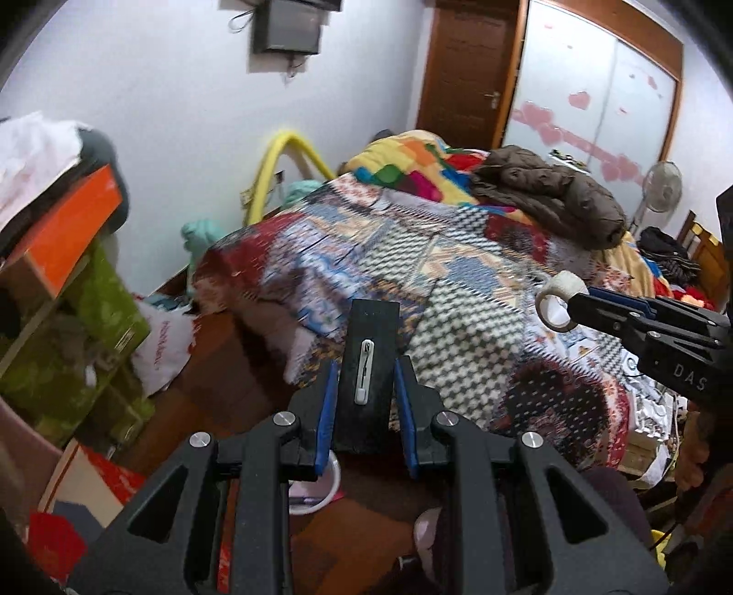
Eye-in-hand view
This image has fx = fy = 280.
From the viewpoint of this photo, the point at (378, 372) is 120 millimetres away.
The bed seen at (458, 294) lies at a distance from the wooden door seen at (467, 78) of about 2822 millimetres.
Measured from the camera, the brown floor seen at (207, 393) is 764 millimetres away.
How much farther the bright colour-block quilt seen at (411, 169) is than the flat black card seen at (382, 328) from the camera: 760 millimetres.
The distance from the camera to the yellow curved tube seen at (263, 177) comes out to 1202 millimetres.
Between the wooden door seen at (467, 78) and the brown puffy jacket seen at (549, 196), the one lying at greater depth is the wooden door.
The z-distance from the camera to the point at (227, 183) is 1093 millimetres.
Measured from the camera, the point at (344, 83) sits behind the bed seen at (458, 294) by 944 millimetres.
